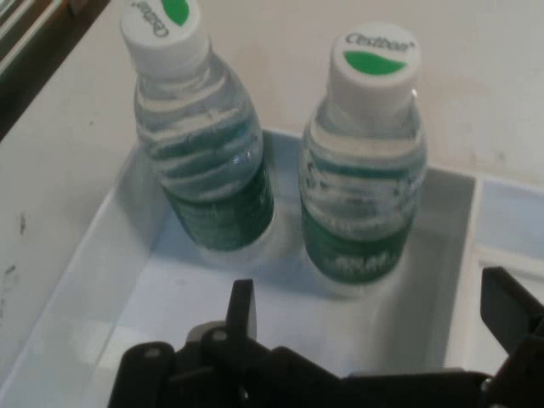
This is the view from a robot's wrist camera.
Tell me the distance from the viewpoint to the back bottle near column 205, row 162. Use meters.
Around 0.244m.
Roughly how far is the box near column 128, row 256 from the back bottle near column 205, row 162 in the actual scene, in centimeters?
The distance is about 11.3cm.
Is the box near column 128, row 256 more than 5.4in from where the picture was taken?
Yes
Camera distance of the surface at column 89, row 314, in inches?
The depth is 11.7in.
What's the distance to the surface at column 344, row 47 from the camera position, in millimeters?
188mm from the camera.
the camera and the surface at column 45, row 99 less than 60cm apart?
Yes
